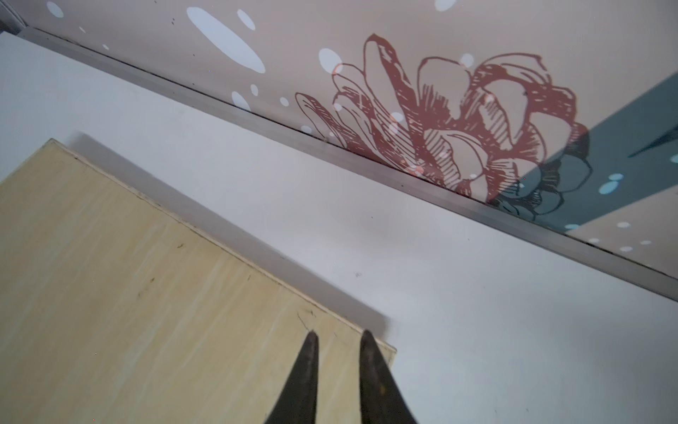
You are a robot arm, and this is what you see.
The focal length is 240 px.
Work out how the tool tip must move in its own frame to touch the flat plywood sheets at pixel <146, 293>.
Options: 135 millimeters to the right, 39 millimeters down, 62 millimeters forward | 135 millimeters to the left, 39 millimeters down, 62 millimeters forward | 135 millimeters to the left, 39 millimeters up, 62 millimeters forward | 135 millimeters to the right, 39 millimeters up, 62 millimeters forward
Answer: 135 millimeters to the left, 39 millimeters down, 62 millimeters forward
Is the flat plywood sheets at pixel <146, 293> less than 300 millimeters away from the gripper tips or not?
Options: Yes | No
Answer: Yes
